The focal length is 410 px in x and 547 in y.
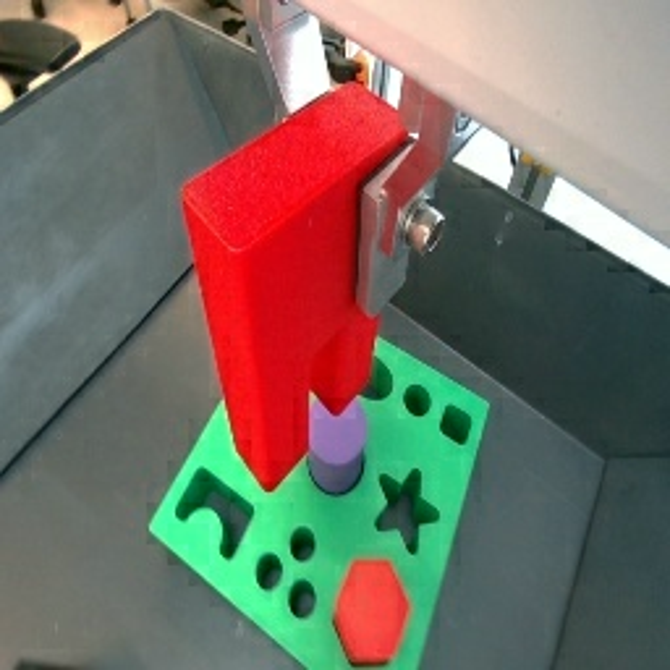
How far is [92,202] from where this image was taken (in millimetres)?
463

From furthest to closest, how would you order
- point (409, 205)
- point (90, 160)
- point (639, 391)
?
point (90, 160) → point (639, 391) → point (409, 205)

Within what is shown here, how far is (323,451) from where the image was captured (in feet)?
1.057

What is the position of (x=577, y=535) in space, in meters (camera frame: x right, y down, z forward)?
(0.243, 0.147, 0.394)

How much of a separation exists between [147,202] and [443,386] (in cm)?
38.2

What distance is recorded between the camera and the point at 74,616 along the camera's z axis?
1.177 feet

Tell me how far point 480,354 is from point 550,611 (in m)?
0.201

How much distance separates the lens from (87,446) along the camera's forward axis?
42.5cm

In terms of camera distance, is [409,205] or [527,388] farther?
[527,388]

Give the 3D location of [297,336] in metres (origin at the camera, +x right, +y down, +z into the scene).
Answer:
(-0.010, 0.000, 0.129)

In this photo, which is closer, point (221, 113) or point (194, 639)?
point (194, 639)

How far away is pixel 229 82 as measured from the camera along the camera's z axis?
0.520 m

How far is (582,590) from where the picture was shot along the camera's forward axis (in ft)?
1.193

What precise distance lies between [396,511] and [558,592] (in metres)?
0.156

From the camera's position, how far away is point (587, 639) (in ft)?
1.113

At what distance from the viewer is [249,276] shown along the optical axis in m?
0.103

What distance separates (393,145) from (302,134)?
2.6 cm

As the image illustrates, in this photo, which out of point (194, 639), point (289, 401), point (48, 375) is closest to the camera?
point (289, 401)

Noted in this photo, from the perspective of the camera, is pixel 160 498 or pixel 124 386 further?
pixel 124 386

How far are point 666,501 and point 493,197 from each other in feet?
0.843

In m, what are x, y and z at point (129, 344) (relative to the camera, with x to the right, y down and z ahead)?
(-0.233, 0.008, 0.479)

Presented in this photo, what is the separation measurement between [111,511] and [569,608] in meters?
0.435

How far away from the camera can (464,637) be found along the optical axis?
1.167 ft
